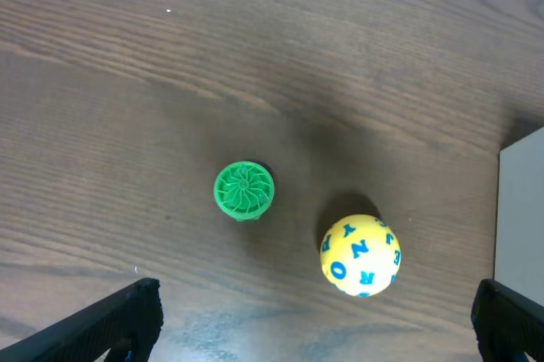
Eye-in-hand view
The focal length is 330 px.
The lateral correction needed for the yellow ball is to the right.
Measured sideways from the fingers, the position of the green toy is 5.9 centimetres left.
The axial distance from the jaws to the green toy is 18.3 centimetres.
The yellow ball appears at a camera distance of 24.3 centimetres.
